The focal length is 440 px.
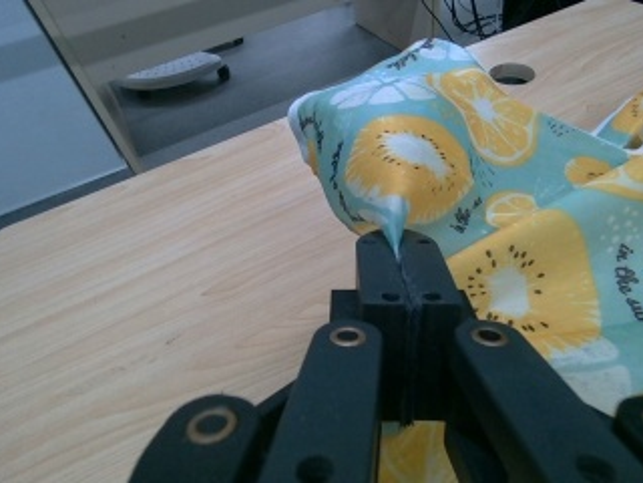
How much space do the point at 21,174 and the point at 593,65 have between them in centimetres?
136.3

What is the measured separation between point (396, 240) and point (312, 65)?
1.80 metres

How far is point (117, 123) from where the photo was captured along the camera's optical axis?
136.9cm

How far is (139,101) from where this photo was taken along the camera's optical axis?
1766 millimetres

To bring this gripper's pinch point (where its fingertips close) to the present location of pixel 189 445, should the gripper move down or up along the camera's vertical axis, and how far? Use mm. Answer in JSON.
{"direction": "down", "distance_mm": 17}

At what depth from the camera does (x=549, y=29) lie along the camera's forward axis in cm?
52.9

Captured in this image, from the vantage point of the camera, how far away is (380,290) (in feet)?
0.28

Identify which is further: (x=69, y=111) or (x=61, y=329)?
(x=69, y=111)

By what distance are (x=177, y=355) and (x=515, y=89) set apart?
16.20 inches

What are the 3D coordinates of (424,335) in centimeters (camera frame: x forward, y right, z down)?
(7.9, 1.9, 1.7)

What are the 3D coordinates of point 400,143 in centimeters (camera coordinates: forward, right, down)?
(13.2, 2.4, -3.0)

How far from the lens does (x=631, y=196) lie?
0.479ft

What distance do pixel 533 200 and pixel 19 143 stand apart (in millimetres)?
1371

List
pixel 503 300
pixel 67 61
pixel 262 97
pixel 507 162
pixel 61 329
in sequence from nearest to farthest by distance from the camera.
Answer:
pixel 503 300 → pixel 507 162 → pixel 61 329 → pixel 67 61 → pixel 262 97

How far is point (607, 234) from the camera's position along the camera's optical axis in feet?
0.47

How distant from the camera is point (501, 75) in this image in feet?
1.55

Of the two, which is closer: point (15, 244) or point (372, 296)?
point (372, 296)

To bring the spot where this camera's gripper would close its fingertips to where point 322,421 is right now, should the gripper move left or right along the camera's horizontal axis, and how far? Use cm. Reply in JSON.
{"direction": "left", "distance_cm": 1.6}

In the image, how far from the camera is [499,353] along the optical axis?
0.07 metres

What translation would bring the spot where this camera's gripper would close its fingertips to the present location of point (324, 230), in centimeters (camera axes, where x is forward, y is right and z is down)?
(24.2, -1.4, -1.7)

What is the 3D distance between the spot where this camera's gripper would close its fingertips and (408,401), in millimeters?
38

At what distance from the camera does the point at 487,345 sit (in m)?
0.07

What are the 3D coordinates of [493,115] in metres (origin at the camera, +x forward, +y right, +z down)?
(0.174, 0.070, -0.051)

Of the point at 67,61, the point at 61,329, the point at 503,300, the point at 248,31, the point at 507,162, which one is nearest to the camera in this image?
the point at 503,300

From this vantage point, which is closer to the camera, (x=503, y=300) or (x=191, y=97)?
(x=503, y=300)

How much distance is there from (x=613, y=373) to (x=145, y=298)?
30.6 cm
